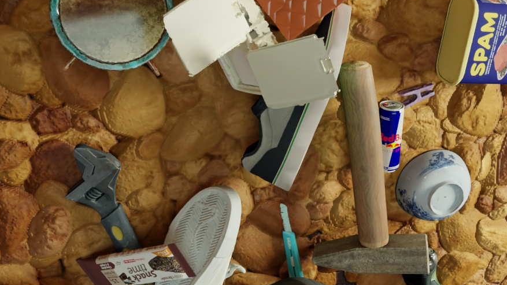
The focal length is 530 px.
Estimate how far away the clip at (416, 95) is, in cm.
70.6
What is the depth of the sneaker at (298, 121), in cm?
62.8
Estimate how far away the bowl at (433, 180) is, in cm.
75.5
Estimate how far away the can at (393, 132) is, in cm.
70.8
